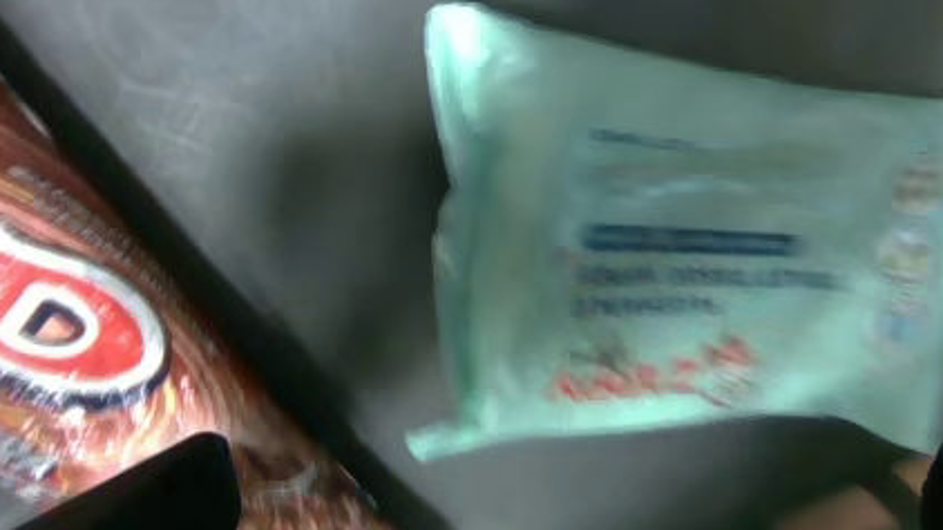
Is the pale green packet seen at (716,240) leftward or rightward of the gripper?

Right.

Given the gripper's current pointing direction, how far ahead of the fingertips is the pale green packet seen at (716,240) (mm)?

About 55 mm.

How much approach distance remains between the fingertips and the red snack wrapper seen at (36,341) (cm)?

About 2.0 cm.

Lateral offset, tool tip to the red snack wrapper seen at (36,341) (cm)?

Left 8.2 cm.

